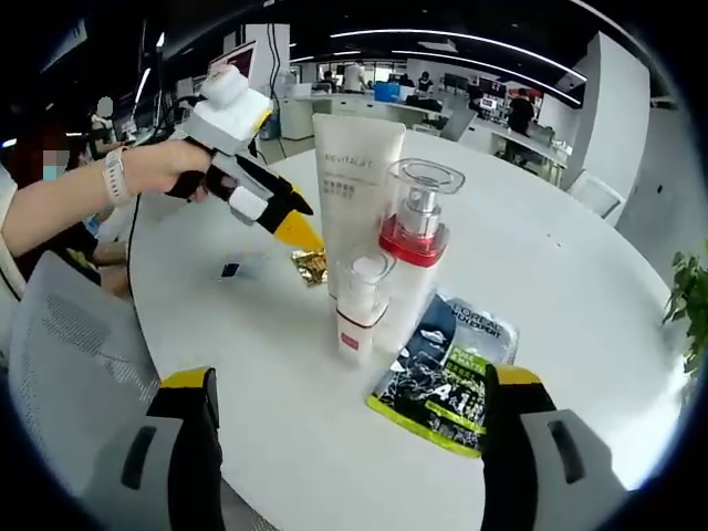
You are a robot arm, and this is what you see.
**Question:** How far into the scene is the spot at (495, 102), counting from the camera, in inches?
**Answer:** 115 inches

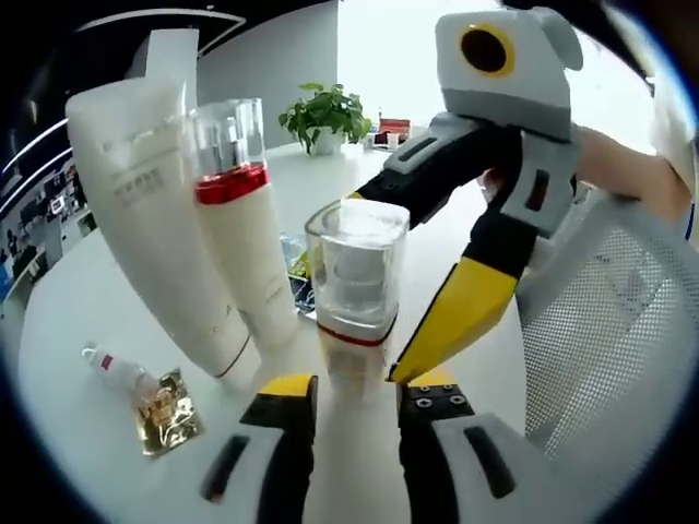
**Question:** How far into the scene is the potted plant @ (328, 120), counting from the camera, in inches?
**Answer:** 30 inches

